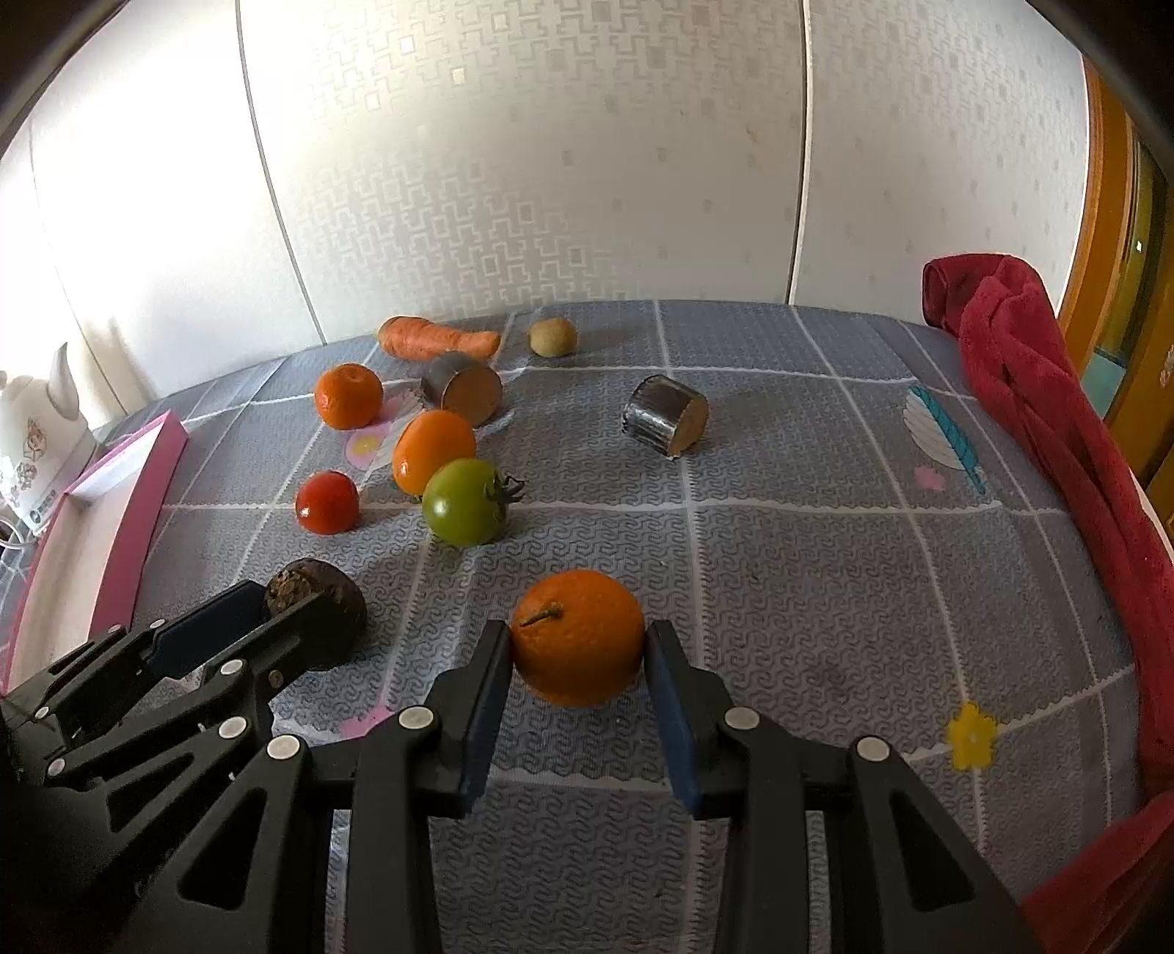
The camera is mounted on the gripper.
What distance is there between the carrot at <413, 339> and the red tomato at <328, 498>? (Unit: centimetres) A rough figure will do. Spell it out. fourteen centimetres
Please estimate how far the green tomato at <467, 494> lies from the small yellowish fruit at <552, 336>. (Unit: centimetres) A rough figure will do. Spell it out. fourteen centimetres
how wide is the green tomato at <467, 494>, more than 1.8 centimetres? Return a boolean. true
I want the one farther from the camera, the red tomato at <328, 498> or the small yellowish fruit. the small yellowish fruit
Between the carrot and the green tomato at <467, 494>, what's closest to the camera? the green tomato
